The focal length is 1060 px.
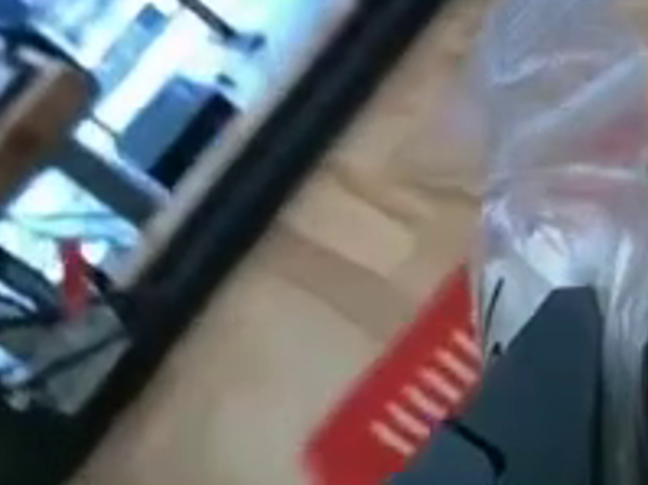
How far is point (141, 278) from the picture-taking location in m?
0.635

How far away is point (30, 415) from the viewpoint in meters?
0.588

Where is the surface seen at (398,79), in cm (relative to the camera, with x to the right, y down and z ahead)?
(4.2, -9.0, 59.1)

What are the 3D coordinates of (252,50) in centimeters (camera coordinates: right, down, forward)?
(-25.2, -71.2, 401.5)

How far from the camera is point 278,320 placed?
52.1cm

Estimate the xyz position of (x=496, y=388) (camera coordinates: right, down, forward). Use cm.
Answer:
(1.3, 1.1, 8.1)

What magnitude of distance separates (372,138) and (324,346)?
0.144m

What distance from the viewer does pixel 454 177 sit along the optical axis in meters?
0.471

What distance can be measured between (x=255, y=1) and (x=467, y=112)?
158.03 inches

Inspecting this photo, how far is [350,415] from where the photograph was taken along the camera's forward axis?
1.016 ft

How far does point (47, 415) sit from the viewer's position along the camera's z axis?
0.590m

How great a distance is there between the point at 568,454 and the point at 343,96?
1.789 feet

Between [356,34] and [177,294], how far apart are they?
18.2cm

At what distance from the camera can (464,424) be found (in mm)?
76

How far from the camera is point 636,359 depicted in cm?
9.0

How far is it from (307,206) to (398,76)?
89 mm

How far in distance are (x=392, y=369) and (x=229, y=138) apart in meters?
0.406

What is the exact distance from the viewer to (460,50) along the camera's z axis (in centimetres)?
55.3
